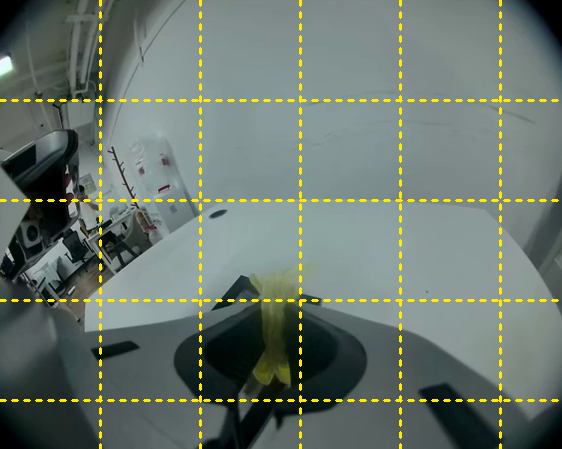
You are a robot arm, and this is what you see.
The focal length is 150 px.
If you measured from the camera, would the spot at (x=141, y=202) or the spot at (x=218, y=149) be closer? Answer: the spot at (x=218, y=149)
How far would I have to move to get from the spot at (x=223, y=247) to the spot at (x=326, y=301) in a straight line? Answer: 23.4 centimeters
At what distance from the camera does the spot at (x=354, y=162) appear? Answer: 52.8 centimeters
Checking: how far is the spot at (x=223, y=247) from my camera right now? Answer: 30.6 centimeters
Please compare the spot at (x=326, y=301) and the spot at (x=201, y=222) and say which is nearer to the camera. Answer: the spot at (x=326, y=301)
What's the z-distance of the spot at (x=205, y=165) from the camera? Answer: 89.9 centimeters
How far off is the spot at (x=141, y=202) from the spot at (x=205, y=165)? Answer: 171.9 centimeters
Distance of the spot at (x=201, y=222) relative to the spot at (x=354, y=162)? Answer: 60.9 centimeters
